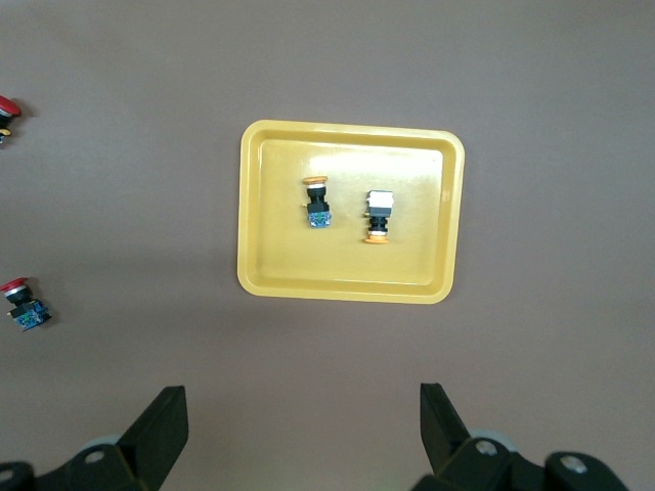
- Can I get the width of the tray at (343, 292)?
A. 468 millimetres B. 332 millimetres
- B. 332 millimetres
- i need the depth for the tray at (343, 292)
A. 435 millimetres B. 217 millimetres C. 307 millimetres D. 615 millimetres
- D. 615 millimetres
